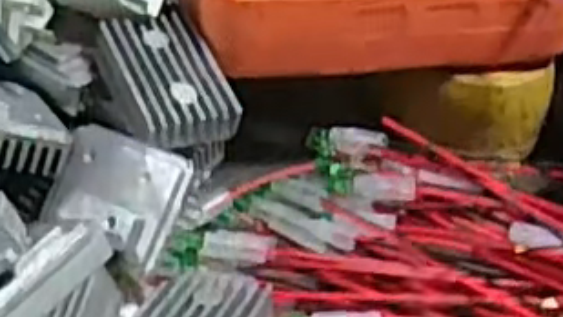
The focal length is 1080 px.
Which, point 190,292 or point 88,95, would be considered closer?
point 190,292

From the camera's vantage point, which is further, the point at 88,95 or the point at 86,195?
the point at 88,95

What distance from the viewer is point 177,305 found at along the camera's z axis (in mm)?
287

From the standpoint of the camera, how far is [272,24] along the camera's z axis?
1.090 feet

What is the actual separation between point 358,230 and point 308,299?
0.028m

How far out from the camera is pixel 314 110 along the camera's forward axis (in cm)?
40.7

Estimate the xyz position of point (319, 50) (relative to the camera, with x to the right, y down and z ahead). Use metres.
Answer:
(0.012, -0.034, 0.346)

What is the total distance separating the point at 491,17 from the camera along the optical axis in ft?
1.161

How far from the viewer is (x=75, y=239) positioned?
0.928 ft

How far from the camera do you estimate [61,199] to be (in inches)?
12.23

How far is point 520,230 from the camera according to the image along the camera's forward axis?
1.066 ft

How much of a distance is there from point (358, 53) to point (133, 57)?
0.075 m

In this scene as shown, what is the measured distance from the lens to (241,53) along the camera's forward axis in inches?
13.21

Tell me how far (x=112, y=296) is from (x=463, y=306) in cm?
9.9

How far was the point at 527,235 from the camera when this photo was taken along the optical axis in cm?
32.3

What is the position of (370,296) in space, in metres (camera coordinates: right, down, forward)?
(0.026, 0.040, 0.312)

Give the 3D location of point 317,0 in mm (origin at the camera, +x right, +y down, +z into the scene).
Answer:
(11, -48, 333)

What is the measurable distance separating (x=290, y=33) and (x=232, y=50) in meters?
0.019

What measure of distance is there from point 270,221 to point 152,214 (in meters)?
0.047

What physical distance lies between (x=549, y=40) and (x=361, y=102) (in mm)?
72
